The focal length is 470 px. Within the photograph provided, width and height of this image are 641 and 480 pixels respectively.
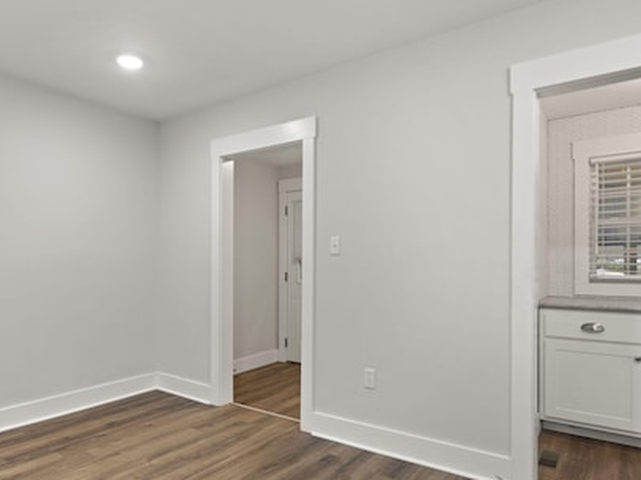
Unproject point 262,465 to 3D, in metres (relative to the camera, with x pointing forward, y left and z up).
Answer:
(2.61, 0.34, -1.30)

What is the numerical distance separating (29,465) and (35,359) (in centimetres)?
92

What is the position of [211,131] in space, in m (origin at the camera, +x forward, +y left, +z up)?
(3.79, 0.89, 0.87)

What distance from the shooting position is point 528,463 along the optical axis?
2.40 m

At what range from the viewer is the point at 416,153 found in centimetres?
282

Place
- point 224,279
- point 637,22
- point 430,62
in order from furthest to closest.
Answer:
point 224,279, point 430,62, point 637,22

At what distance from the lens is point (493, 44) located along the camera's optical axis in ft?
8.60

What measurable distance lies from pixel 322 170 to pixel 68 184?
6.39ft

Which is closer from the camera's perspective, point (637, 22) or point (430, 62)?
point (637, 22)

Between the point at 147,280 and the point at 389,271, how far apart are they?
228 centimetres

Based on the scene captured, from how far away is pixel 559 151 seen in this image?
3958mm

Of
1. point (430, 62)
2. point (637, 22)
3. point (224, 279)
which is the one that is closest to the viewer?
point (637, 22)

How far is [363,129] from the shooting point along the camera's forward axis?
9.88ft

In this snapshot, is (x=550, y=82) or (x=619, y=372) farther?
(x=619, y=372)

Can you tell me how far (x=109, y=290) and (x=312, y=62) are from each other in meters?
2.38

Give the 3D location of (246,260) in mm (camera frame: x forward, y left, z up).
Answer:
(5081, 826, -232)

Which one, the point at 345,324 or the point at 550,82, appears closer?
the point at 550,82

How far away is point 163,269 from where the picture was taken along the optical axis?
4100 mm

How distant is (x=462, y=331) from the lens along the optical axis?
2.63 m

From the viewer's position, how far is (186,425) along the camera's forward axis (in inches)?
125

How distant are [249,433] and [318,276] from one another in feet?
3.83

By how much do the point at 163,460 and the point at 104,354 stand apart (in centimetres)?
139

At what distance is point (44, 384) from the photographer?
3229 millimetres
